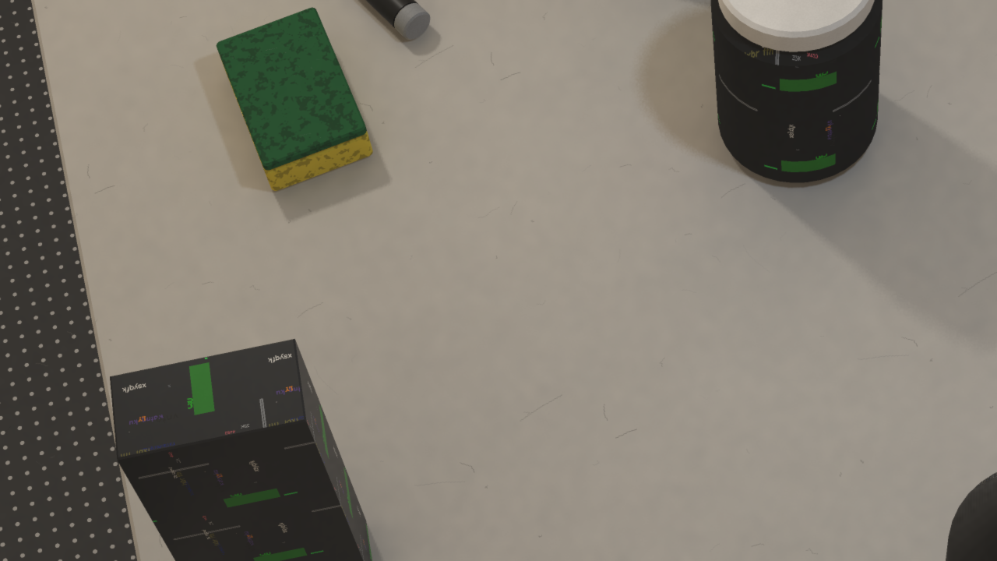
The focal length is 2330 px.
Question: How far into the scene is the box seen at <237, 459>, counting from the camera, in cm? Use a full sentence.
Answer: Seen from the camera, the box seen at <237, 459> lies at a depth of 95.9 centimeters.

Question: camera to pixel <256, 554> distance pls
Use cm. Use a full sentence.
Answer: From where the picture was taken, pixel <256, 554> is about 103.7 centimeters away.

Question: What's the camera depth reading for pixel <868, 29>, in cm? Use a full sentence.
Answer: The camera sees pixel <868, 29> at a depth of 109.7 centimeters.

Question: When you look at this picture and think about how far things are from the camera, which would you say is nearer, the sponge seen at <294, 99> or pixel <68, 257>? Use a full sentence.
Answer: From the camera's viewpoint, the closer of the sponge seen at <294, 99> and pixel <68, 257> is the sponge seen at <294, 99>.

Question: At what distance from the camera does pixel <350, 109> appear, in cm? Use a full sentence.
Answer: The distance between the camera and pixel <350, 109> comes out to 120.8 centimeters.

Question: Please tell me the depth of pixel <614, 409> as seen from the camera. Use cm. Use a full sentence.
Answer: Looking through the camera, pixel <614, 409> is about 113.2 centimeters away.

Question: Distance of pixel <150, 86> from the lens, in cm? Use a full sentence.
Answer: Measured from the camera, pixel <150, 86> is 126.5 centimeters away.

